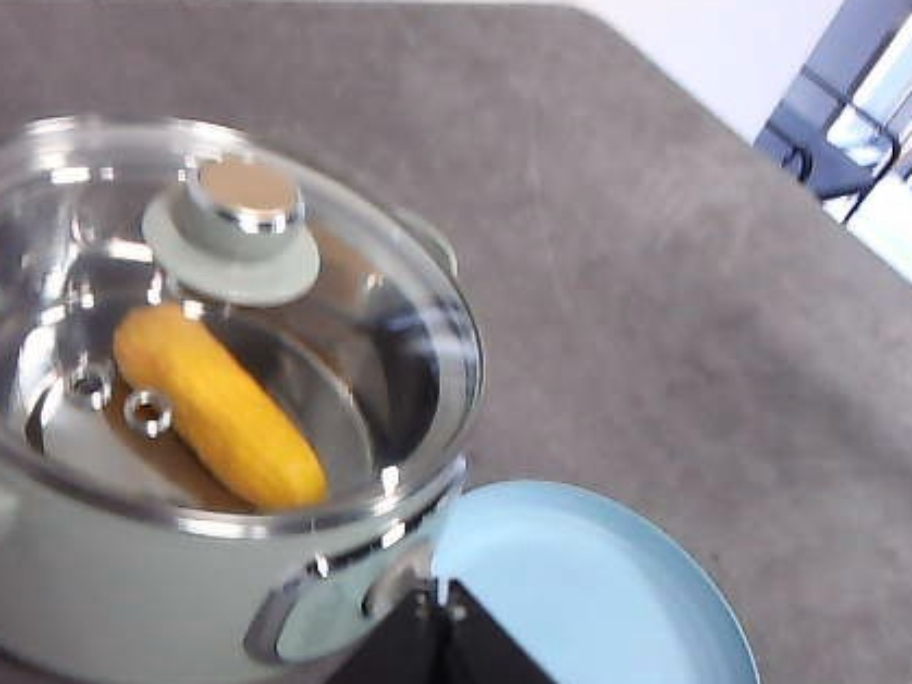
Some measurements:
Aligning the fingers with the light-blue plate @ (621, 630), as seen in the wrist camera, takes a vertical move of 23 cm down.
Lining my fingers up with the yellow corn @ (218, 404) takes a sideways move of 10 cm to the left.
Along the camera's viewing axis, the light-blue plate @ (621, 630) is 53 cm out.
The side offset from the fingertips to the steamer @ (116, 565) works out to 11 cm to the left.
Seen from the wrist camera, the light-blue plate @ (621, 630) is offset from the fingertips by 10 cm to the right.
